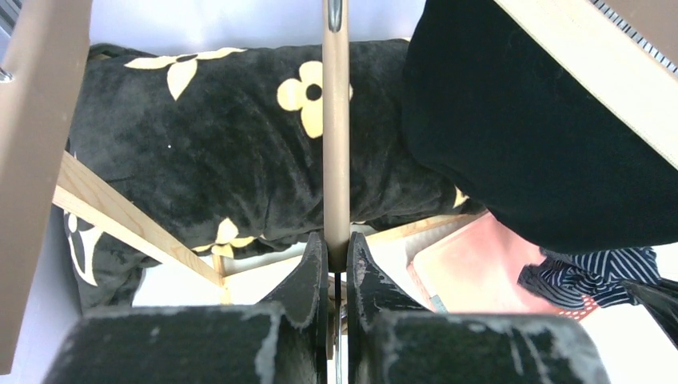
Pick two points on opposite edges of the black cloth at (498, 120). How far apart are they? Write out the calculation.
Actual span ≈ 26.5 cm
Endpoints: (411, 40), (633, 245)
Apparent span = √((633 − 411)² + (245 − 40)²) = 302 px
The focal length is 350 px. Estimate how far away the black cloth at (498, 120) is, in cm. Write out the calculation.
Distance from the camera = focal length × actual span / apparent span = 350 × 26.5 / 302 = 30.7 cm
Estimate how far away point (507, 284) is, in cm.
55.7
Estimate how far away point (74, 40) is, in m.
0.143
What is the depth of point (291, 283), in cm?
8.8
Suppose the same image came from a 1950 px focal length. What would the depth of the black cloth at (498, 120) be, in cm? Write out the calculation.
Distance from the camera = focal length × actual span / apparent span = 1950 × 26.5 / 302 = 171.1 cm
